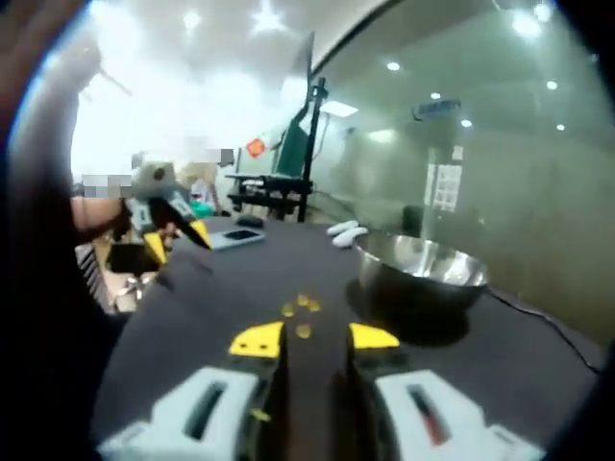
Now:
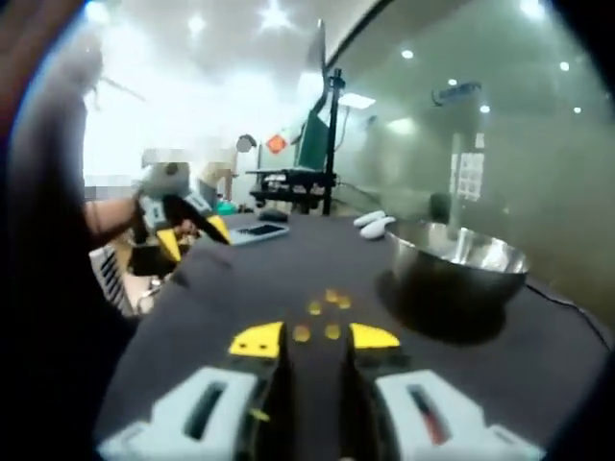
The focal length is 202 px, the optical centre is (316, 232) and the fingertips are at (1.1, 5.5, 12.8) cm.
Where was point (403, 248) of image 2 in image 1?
[368, 260]
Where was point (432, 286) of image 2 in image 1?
[396, 296]
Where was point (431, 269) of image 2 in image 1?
[394, 281]
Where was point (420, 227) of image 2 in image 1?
[387, 239]
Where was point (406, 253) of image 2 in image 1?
[371, 265]
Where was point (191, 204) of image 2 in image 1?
[176, 208]
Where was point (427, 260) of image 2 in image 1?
[390, 273]
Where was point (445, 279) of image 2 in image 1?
[407, 289]
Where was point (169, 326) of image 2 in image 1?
[156, 326]
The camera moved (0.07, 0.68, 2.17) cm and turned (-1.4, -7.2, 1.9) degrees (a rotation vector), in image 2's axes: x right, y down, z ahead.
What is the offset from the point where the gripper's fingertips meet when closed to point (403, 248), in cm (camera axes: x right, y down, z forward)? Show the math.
Same point in image 1: (368, 260)
Lens distortion: small
Corrected for the turn = (368, 260) rotated by (1.4, 7.2, -1.9) degrees = (397, 254)
Parallax in x = 397 − 403 = -6 px, too small to triangulate
Depth by eye ≈ 17.6 cm
Right of the camera ≈ 8.1 cm
Down from the camera ≈ 1.5 cm
Offset = (right, down, depth) − fingertips = (8.1, 1.5, 17.6) − (1.1, 5.5, 12.8) = (7.0, -4.0, 4.8) cm
Would the fingertips close on that exact spot? no
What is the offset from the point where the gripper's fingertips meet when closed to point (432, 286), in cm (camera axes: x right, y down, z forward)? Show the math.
Same point in image 1: (396, 296)
Lens distortion: too large to triangulate
Depth by eye ≈ 15.5 cm
Right of the camera ≈ 10.4 cm
Down from the camera ≈ 4.9 cm
Offset = (right, down, depth) − fingertips = (10.4, 4.9, 15.5) − (1.1, 5.5, 12.8) = (9.3, -0.6, 2.7) cm
Would the fingertips close on that exact spot? no
